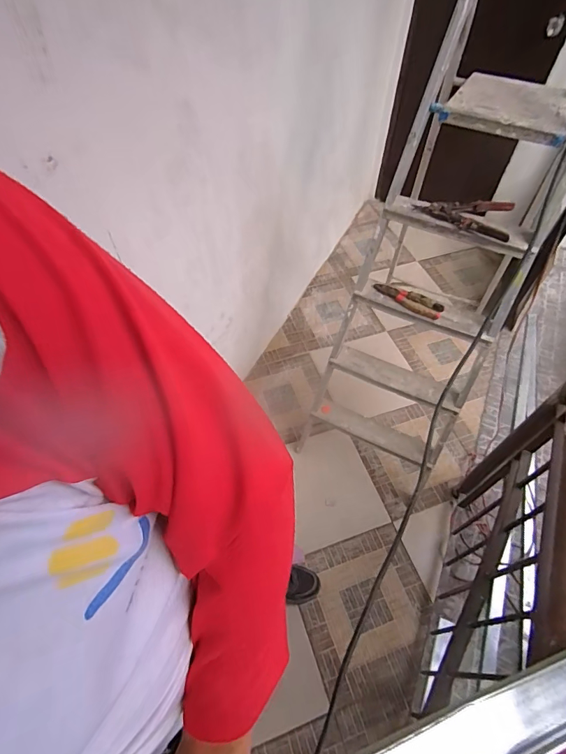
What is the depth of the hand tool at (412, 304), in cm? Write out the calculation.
Edge pixels: (374, 283), (440, 315)
Physical size parallel to the image plane ≈ 21.3 cm
Apparent size = √((440 - 374)² + (315 - 283)²) = 73 px
Focal length ≈ 400 px
Depth = focal length × physical size / apparent size = 400 × 21.3 / 73 = 116.7 cm
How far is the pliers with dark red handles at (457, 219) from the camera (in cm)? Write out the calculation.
Edge pixels: (413, 204), (509, 240)
Physical size parallel to the image plane ≈ 25.6 cm
Apparent size = √((509 - 413)² + (240 - 204)²) = 103 px
Depth = focal length × physical size / apparent size = 400 × 25.6 / 103 = 99.4 cm
